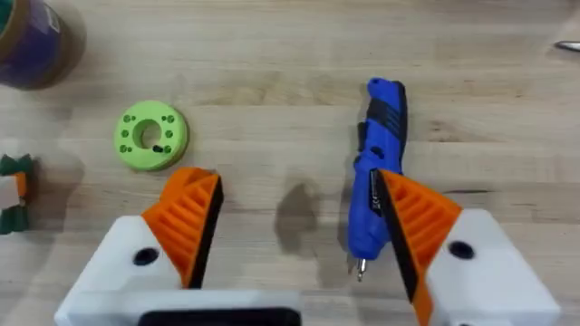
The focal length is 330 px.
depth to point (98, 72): 451 mm
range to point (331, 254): 387 mm
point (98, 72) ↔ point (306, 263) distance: 375 mm
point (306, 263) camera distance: 387 mm
